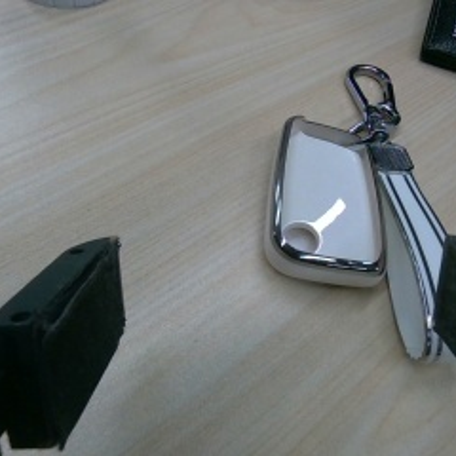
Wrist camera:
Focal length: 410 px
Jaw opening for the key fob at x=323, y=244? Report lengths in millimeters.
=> approx. 39 millimeters
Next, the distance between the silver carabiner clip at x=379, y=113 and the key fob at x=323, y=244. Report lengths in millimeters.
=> approx. 80 millimeters
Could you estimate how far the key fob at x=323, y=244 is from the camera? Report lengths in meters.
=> approx. 0.140 meters
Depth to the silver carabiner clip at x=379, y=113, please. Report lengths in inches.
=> approx. 7.3 inches
